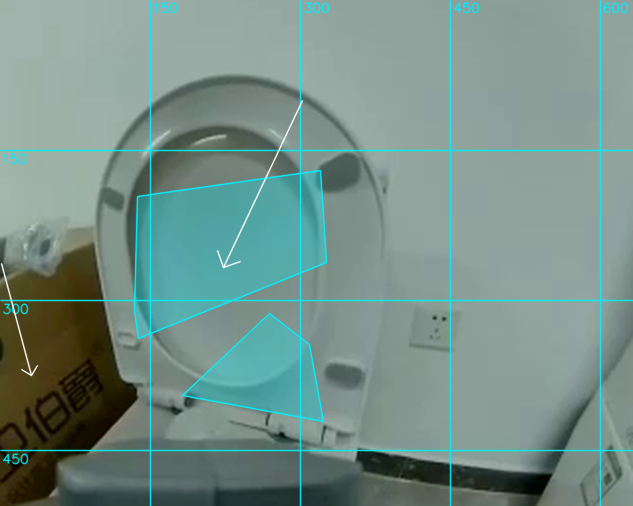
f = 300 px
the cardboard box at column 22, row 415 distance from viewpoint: 24.4 cm.
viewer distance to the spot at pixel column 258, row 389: 33.4 cm.
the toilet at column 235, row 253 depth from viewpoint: 32.6 cm.
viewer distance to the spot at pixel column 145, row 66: 49.4 cm.
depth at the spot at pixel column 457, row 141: 48.2 cm.
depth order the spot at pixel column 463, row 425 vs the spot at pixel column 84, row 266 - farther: The spot at pixel column 463, row 425.
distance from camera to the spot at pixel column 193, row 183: 32.1 cm.
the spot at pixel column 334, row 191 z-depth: 28.7 cm.
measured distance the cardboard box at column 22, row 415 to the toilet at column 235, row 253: 39.9 cm.
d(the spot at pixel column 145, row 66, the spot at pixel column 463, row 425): 97.4 cm.
